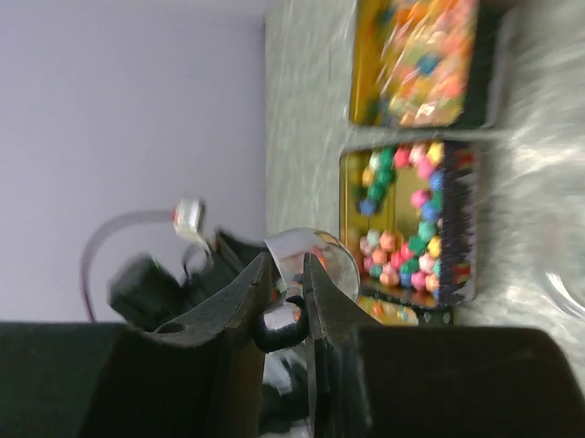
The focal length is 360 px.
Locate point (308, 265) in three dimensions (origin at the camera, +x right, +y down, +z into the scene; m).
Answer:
(0.003, 0.017, 0.127)

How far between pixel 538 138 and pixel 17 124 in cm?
82.6

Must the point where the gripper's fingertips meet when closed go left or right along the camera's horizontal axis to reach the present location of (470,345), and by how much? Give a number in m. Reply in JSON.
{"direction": "right", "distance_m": 0.021}

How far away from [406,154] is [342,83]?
20.2 centimetres

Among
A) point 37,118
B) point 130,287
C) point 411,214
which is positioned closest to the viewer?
point 130,287

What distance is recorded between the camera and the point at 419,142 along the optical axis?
0.40 metres

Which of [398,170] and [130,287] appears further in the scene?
[398,170]

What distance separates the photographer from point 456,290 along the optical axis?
1.151 feet

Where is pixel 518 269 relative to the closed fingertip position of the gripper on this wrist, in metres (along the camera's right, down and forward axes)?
(0.206, 0.030, 0.176)

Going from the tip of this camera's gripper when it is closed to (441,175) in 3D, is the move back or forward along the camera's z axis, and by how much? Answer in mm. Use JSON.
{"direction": "forward", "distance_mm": 188}

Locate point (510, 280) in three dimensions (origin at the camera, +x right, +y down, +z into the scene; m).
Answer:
(0.198, 0.060, 0.333)

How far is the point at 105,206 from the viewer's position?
745 mm

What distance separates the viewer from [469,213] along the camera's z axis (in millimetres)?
352

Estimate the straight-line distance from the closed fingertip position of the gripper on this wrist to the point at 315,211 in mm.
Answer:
503

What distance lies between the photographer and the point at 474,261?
1.182 feet

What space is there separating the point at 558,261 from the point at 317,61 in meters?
0.48

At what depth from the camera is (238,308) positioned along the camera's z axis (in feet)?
0.29

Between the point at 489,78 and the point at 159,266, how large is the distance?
1.313 feet

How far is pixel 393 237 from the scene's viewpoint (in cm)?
45.6

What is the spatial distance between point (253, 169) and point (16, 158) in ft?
1.54

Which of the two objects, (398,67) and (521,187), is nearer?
(521,187)

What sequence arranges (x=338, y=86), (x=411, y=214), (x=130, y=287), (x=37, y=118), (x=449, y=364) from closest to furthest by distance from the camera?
1. (x=449, y=364)
2. (x=130, y=287)
3. (x=411, y=214)
4. (x=338, y=86)
5. (x=37, y=118)

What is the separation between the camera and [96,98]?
2.359 feet

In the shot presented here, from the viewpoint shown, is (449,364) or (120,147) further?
(120,147)

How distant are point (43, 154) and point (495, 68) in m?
0.77

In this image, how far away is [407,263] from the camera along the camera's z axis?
424 mm

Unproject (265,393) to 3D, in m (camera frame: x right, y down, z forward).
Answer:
(-0.060, 0.315, 0.636)
